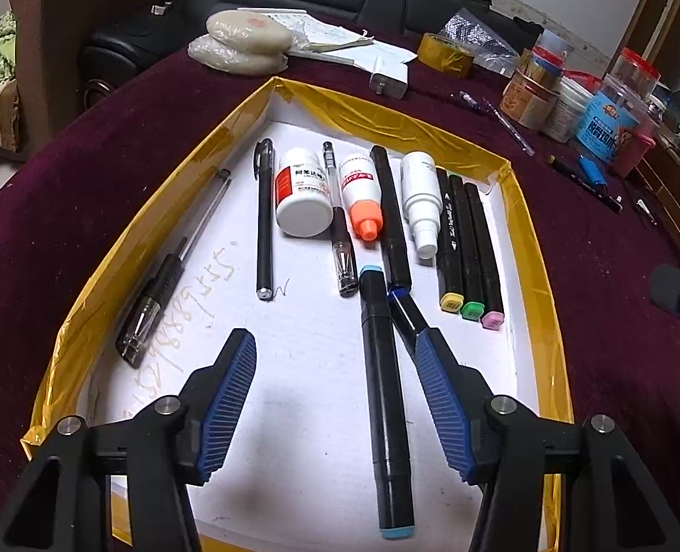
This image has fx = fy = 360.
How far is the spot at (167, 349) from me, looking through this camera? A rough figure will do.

16 centimetres

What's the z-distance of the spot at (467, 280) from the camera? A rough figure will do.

22 centimetres

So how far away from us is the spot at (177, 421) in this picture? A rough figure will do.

8 centimetres

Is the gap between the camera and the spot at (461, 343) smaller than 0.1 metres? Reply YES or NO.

NO

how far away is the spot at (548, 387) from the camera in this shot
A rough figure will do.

17 centimetres

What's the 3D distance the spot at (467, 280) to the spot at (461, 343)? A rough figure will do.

4 centimetres

